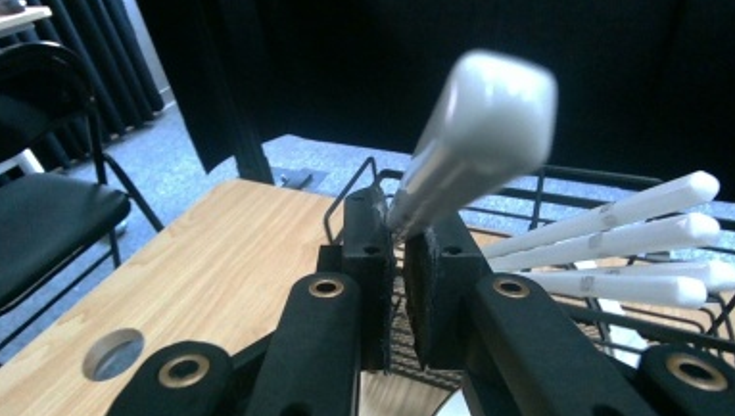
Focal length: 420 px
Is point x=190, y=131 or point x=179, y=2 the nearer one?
point x=179, y=2
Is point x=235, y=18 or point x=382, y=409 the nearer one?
point x=382, y=409
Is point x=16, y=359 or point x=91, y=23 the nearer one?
point x=16, y=359
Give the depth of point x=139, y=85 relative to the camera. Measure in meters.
2.10
